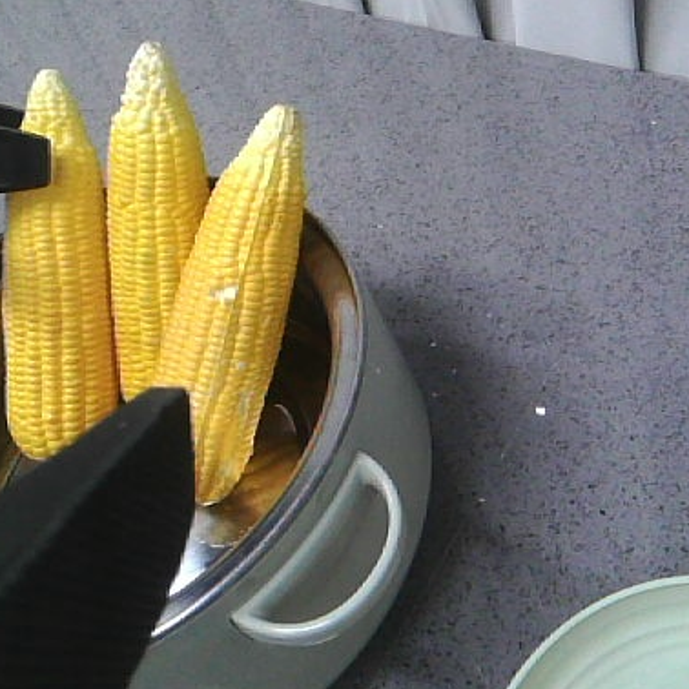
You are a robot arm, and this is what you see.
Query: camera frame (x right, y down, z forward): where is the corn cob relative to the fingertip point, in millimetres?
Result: [-137, -53, 271]
